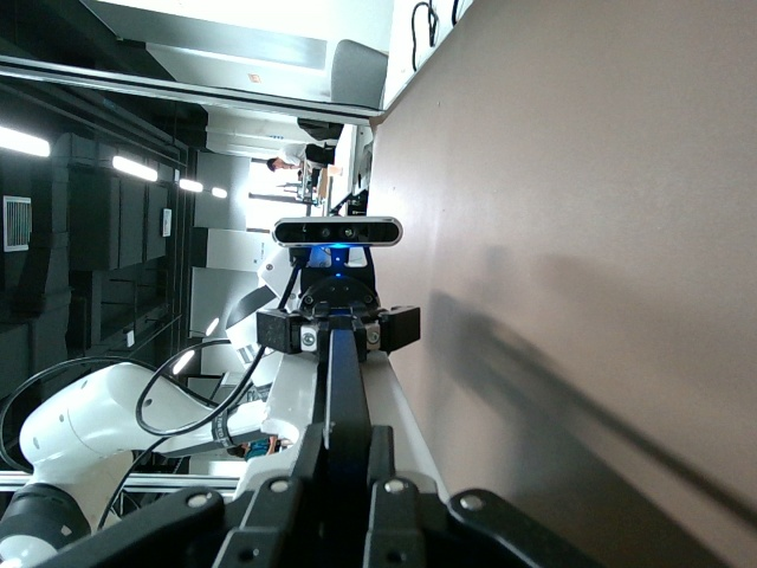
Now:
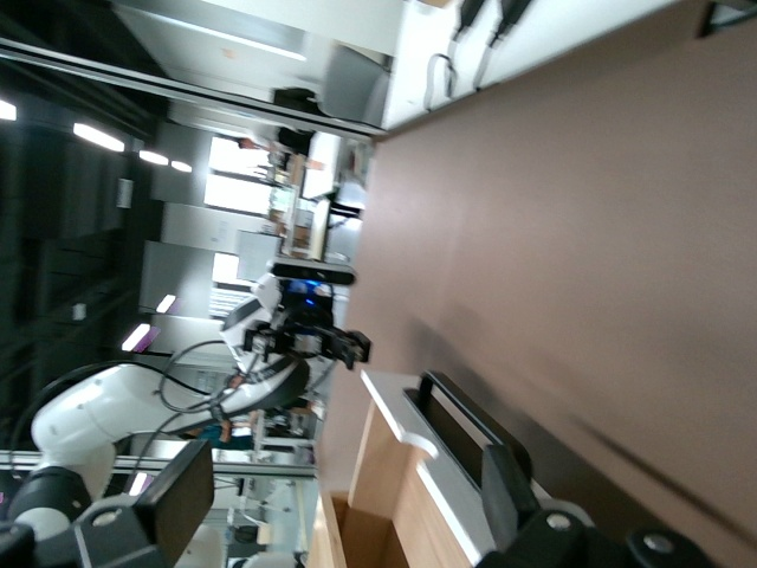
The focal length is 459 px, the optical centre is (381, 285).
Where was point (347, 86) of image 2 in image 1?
[355, 83]
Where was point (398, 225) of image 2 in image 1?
[395, 205]
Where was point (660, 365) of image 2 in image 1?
[677, 285]
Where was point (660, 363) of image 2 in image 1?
[677, 283]
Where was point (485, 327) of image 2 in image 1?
[470, 292]
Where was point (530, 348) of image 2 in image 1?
[514, 305]
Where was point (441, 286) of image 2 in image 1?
[430, 258]
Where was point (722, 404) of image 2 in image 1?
out of view
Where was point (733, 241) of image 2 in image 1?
out of view
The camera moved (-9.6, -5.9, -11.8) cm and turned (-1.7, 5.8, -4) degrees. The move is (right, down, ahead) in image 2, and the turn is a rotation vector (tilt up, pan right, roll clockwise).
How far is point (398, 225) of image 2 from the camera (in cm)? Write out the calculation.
Match in image 1: (395, 205)
Lens distortion: small
Without the rotation = (395, 205) rotated by (1.7, -5.8, 4) degrees = (355, 190)
Shift in x = 355 - 398 = -43 px
Pixels from centre = 355 - 381 = -26 px
Depth = (focal length × move right - pixels from centre × move ahead) / shift = (459 × (-9.6) - (-26) × (-11.8)) / (-43) = (-4406.4 - 306.8) / (-43) = -4713.2 / (-43) = 109.6 cm
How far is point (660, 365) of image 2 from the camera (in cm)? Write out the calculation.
Match in image 1: (677, 285)
Lens distortion: small
Without the rotation = (677, 285) rotated by (1.7, -5.8, 4) degrees = (615, 290)
Shift in y = 290 - 365 = -75 px
Pixels from centre = 290 - 285 = 5 px
Depth = (focal length × move down - pixels from centre × move ahead) / shift = (459 × (-5.9) - 5 × (-11.8)) / (-75) = (-2708.1 - (-59)) / (-75) = -2649.1 / (-75) = 35.3 cm
